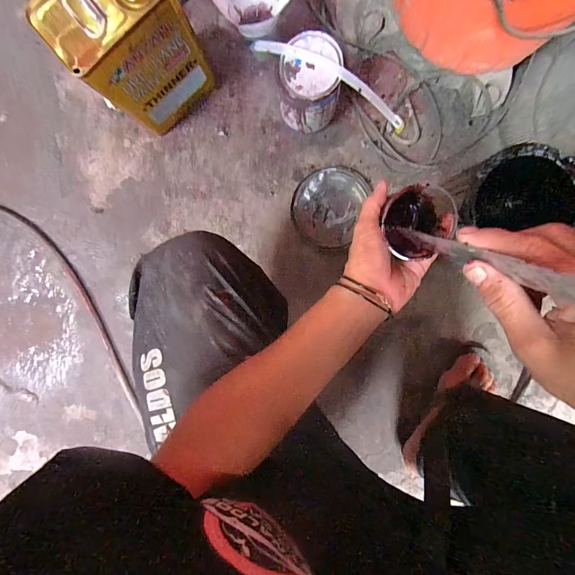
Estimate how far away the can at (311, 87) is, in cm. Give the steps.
Endpoints: (311, 30), (311, 133)
Actual size: about 17.3 cm
Apparent size = 133 - 30 = 103 px
Focal length: about 350 px
Distance = focal length * actual size / apparent size = 350 * 17.3 / 103 = 58.8 cm
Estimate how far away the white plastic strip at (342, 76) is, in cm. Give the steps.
Endpoints: (253, 41), (404, 127)
Actual size: about 27.6 cm
Apparent size = sqrt((404 - 253)^2 + (127 - 41)^2) = 174 px
Distance = focal length * actual size / apparent size = 350 * 27.6 / 174 = 55.5 cm
